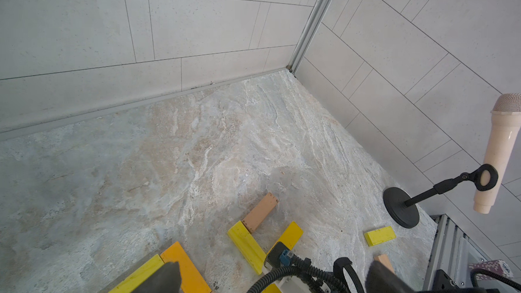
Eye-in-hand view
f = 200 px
> In gripper-forward terms, how far away is the yellow building block seen at (246, 244) from the tips? A rough figure will do.
About 18cm
> Is the yellow building block seen at (246, 244) on the gripper's right or left side?
Left
